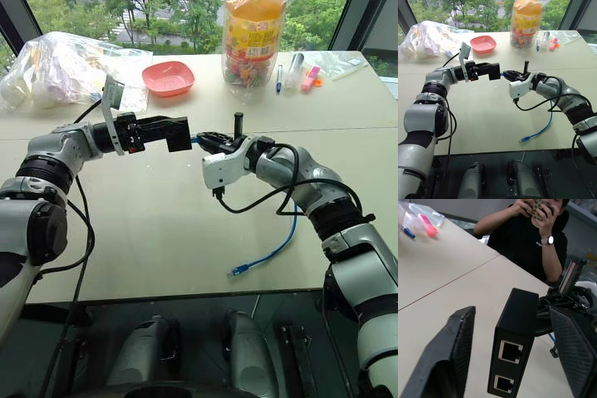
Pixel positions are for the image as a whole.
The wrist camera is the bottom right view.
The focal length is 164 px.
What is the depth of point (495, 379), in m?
0.099
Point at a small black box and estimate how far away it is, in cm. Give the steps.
Location: (516, 340)
Edge pixels: (493, 339), (531, 348)
Span in the image = sqrt((531 - 493)^2 + (348 - 339)^2) = 39 px
Physical span ≈ 2.1 cm
Depth = focal length * physical span / span in the image = 164 * 2.1 / 39 = 8.8 cm
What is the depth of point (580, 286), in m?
0.177
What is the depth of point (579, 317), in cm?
7.9
